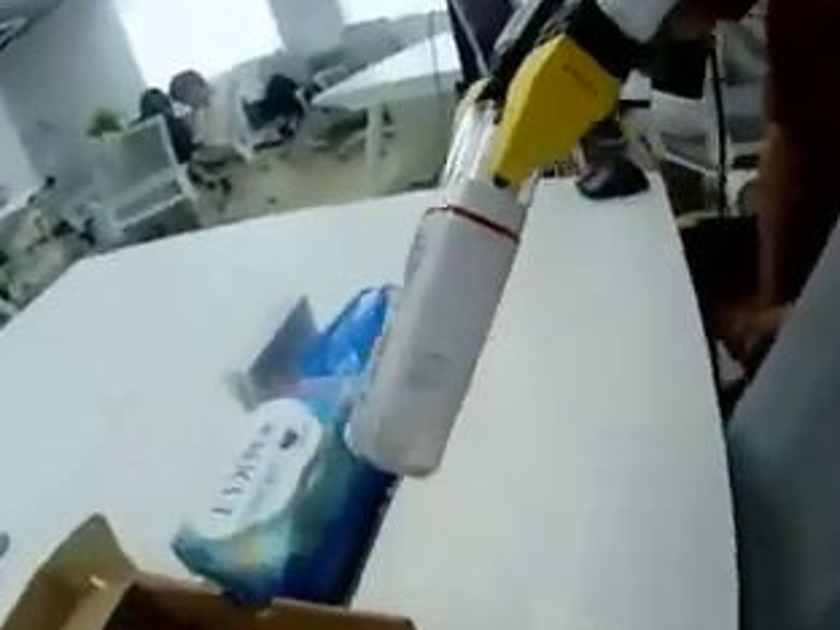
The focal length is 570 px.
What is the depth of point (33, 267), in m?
3.687
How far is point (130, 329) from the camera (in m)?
0.730
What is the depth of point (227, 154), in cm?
339.1
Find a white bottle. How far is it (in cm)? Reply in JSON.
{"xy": [464, 240], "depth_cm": 16.2}
